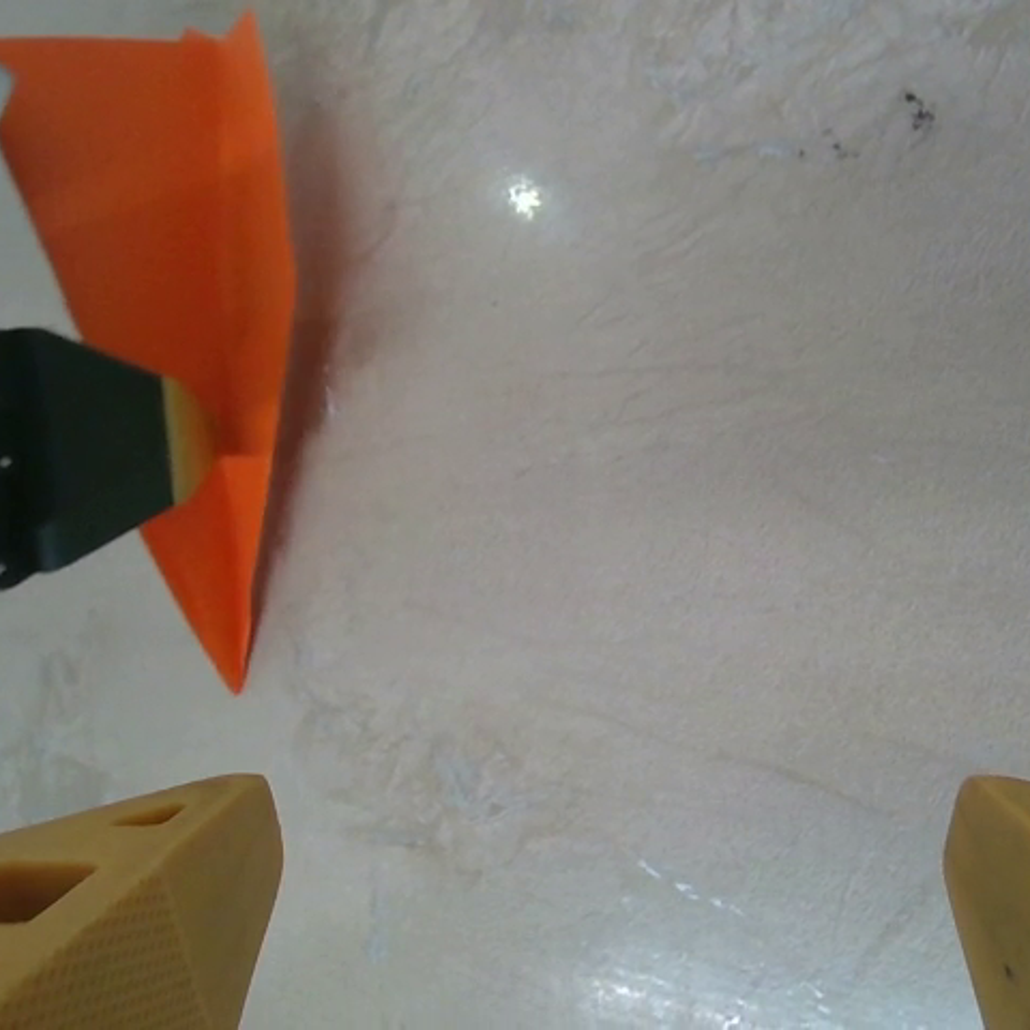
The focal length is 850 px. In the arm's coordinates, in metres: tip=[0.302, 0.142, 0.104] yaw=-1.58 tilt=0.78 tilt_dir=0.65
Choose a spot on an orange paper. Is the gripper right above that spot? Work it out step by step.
Orange paper: pixel (136, 140)
Where the gripper would land: (853, 723)
Offset right in the image ≈ -0.182 m
Offset up in the image ≈ 0.156 m
Image right, in the arm's axes = (cos(yaw), sin(yaw)) = (cos(-1.58), sin(-1.58)) = (-0.009, -1.000)
Image up, in the arm's axes = (-sin(yaw), cos(yaw)) = (1.000, -0.009)
Move = offset right × image right + offset up × image up = -0.182 × (-0.009, -1.000) + 0.156 × (1.000, -0.009) = (0.158, 0.181) m
Goal = tip + move = (0.302, 0.142) + (0.158, 0.181) = (0.460, 0.323) m
Length of the move = √(0.158² + 0.181²) = 0.240 m
Lined up (within 0.02 m)? 0.240 ≥ 0.02, so no
